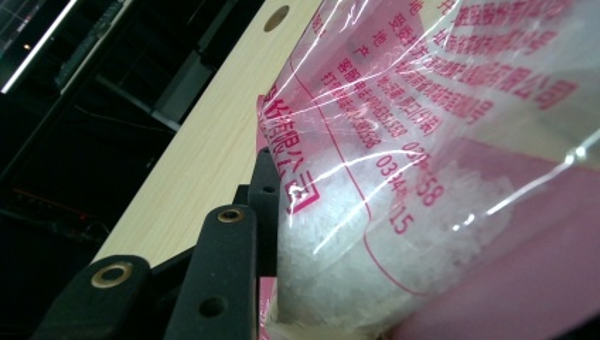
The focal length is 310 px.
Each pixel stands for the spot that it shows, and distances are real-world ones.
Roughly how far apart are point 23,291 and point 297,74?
148.1cm

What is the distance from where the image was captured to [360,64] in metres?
0.139

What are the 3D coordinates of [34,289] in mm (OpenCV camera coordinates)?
(-983, 442, 1131)

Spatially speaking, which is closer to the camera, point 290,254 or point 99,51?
point 290,254

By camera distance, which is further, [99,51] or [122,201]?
[122,201]

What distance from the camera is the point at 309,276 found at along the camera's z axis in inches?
3.09

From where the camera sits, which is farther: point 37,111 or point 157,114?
point 157,114

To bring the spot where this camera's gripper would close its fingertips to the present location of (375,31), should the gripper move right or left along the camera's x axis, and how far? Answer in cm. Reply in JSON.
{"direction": "right", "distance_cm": 2.4}

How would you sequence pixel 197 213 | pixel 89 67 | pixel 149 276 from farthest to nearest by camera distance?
pixel 89 67, pixel 197 213, pixel 149 276

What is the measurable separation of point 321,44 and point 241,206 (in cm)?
8.4

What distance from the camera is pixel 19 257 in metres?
1.116

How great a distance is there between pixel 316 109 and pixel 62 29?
1.540 metres

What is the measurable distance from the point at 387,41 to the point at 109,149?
1789 millimetres

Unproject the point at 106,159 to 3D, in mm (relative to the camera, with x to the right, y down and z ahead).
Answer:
(-996, -57, 1576)

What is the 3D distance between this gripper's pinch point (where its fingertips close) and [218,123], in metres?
0.322

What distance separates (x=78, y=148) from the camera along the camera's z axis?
1.487 metres

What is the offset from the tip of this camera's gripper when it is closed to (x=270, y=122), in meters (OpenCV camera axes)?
(-0.022, -0.022, 0.021)

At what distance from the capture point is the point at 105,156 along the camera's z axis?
1.573m

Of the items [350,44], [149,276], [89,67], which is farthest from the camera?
[89,67]

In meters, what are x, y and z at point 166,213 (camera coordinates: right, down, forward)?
(-0.166, 0.053, 0.380)

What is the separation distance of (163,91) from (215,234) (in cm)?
171.8

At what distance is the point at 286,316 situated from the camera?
78 millimetres

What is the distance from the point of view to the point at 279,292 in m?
0.079

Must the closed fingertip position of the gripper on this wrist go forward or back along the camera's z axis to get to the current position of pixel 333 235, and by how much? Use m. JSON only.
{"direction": "back", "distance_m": 0.029}

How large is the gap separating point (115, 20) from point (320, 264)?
120.0cm

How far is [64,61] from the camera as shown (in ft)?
4.090

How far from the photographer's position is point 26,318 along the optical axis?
1.110 metres
